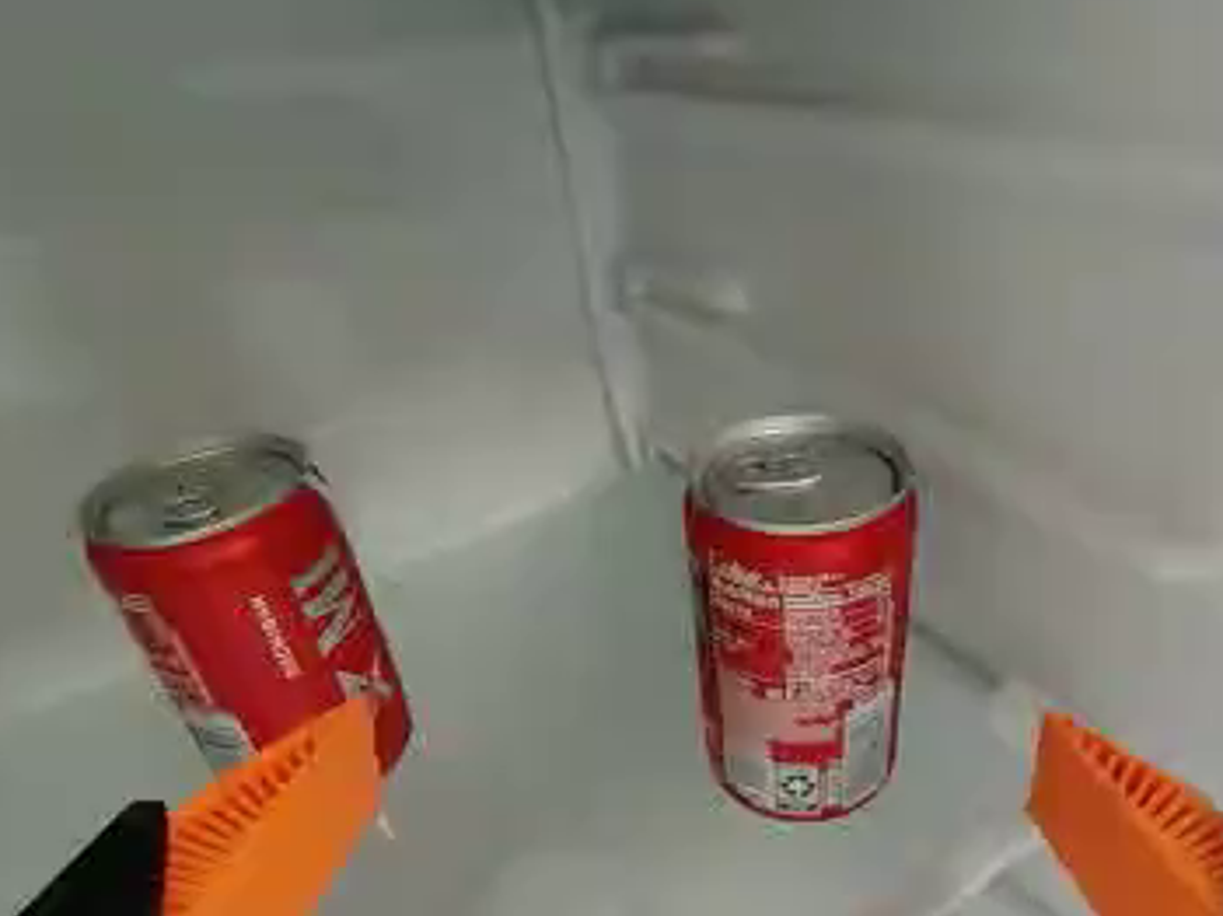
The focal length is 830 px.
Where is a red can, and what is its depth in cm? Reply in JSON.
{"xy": [801, 505], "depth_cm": 18.9}
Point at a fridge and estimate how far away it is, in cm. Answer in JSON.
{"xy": [1207, 99], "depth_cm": 16.3}
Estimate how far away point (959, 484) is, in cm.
25.7
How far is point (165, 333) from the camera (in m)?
0.292
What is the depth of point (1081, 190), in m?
0.190
